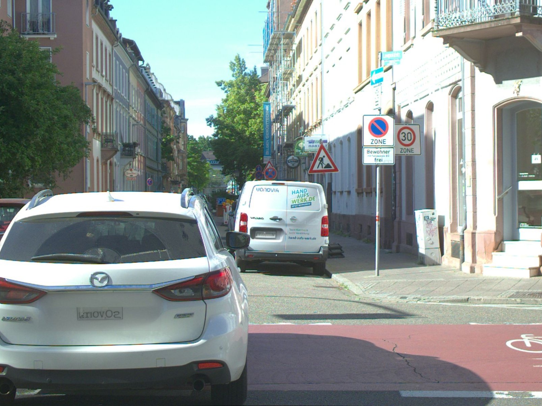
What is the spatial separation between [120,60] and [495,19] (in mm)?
56679

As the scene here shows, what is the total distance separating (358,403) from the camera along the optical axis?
811 centimetres

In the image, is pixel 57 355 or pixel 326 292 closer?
pixel 57 355

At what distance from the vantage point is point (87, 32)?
58375 mm

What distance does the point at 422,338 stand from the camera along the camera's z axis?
1137 centimetres

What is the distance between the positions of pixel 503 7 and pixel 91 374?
1517 centimetres

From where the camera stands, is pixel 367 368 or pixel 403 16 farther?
pixel 403 16

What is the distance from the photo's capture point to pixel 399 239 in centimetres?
3255

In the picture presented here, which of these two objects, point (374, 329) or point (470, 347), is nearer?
point (470, 347)

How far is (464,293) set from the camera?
18.0 meters

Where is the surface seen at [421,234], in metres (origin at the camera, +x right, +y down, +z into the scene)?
(3.59, 0.75, 27.60)

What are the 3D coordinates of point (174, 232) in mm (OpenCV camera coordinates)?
(-575, 178, 6894)

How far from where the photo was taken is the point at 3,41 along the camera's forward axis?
34989 millimetres

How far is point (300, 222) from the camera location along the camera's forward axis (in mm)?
22811

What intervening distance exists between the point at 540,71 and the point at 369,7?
18512 millimetres

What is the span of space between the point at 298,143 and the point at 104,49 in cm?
1215

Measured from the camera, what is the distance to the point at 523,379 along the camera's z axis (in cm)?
912

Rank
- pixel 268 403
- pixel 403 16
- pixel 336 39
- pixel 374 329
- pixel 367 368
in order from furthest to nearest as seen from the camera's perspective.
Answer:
pixel 336 39 > pixel 403 16 > pixel 374 329 > pixel 367 368 > pixel 268 403

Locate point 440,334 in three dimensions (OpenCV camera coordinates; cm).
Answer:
(173, 134, 1189)

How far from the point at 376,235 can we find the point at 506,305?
1978cm

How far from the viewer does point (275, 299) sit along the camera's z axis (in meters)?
17.1

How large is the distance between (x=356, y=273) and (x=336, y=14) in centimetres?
2836

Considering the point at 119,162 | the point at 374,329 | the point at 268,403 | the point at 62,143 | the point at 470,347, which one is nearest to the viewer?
the point at 268,403
